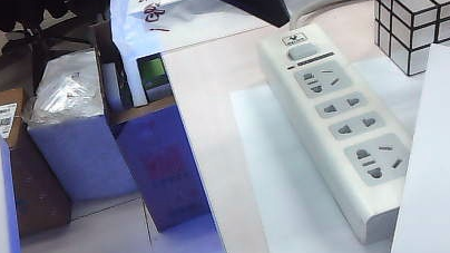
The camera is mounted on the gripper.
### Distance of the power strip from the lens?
31.6 centimeters

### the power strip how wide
5.8 centimeters

